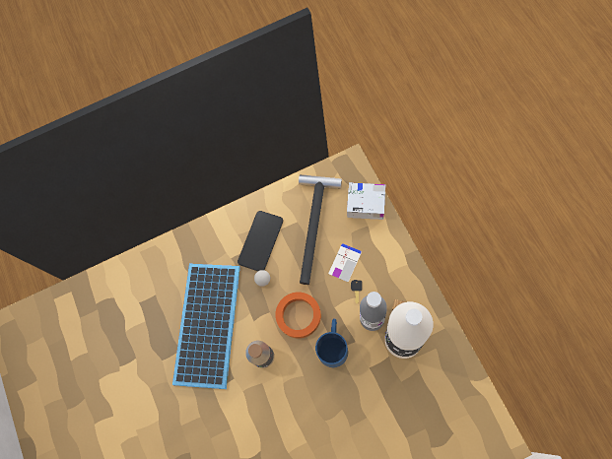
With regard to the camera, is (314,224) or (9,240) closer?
(314,224)

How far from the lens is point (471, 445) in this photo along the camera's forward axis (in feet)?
4.348

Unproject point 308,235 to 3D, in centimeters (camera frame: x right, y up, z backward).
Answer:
(0.7, -1.6, -149.1)

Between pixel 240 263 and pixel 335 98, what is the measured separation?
4.451ft

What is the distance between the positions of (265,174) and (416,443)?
3.773ft

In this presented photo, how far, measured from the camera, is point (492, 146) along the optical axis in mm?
2502

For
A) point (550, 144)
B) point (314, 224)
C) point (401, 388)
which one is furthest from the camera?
point (550, 144)

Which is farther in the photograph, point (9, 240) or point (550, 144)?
point (550, 144)

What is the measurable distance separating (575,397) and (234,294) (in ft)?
4.660

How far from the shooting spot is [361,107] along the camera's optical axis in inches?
102.97

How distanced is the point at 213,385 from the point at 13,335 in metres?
0.542

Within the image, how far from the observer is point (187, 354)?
1431 millimetres

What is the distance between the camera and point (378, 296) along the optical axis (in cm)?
121.7

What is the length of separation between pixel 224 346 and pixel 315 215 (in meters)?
0.395

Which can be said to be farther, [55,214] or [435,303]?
[55,214]

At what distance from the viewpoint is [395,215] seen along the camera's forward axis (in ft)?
4.963

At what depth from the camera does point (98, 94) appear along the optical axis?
2.764m

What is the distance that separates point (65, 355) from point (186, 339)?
0.314 meters

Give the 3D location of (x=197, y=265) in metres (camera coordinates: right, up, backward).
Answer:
(-0.275, -0.091, -1.503)

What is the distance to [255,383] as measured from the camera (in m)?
1.411

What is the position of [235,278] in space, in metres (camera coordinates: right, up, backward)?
(-0.177, -0.122, -1.484)

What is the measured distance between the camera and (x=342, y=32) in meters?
2.749

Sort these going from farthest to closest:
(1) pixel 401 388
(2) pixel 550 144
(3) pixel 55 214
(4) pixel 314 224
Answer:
(2) pixel 550 144 → (3) pixel 55 214 → (4) pixel 314 224 → (1) pixel 401 388
